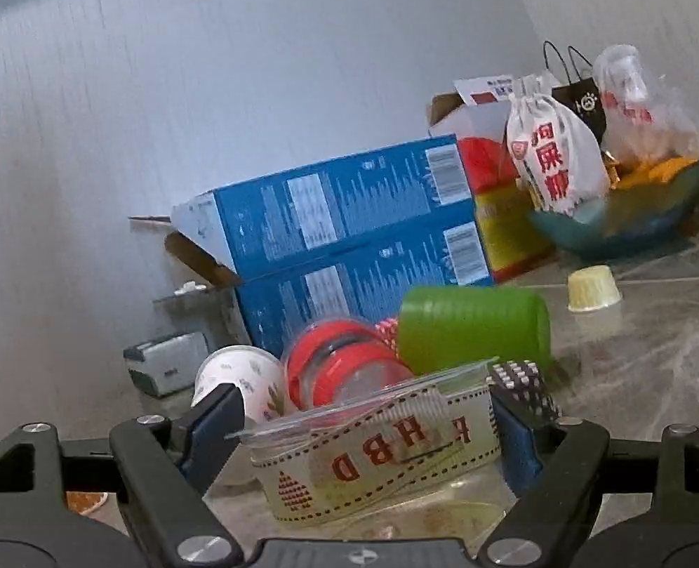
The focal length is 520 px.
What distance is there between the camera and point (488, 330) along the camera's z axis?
0.967 feet

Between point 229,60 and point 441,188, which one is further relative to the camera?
point 229,60

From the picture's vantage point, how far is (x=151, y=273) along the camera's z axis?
763mm

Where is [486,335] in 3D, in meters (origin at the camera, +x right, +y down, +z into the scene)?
(0.079, 0.030, 0.295)

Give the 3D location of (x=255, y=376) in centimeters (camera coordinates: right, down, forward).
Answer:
(-6.0, 5.9, 32.7)

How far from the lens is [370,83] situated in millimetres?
914

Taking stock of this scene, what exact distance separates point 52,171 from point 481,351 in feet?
2.323

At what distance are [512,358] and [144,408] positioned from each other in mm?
458

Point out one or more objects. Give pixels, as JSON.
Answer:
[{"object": "clear plastic cup", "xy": [376, 455]}]

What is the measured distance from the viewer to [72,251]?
71.7 cm

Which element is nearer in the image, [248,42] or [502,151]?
[502,151]

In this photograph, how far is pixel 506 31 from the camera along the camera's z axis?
3.421ft

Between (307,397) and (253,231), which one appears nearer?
(307,397)

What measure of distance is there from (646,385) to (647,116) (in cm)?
42.0

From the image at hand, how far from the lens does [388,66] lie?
92.8 centimetres

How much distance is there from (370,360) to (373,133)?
2.325 feet

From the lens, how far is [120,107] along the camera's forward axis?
0.746 metres

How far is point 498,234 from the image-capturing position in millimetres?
693
